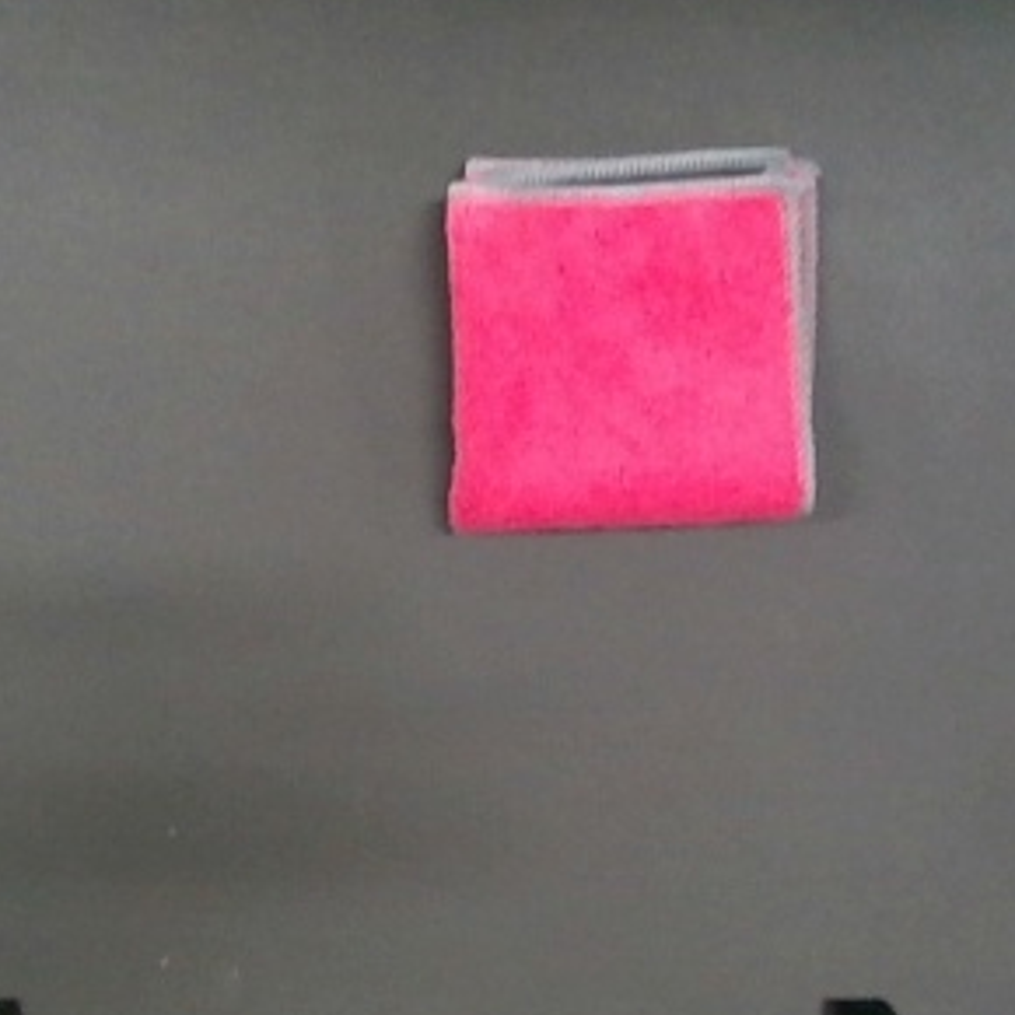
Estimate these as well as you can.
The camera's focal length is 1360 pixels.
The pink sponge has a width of 4.6 inches.
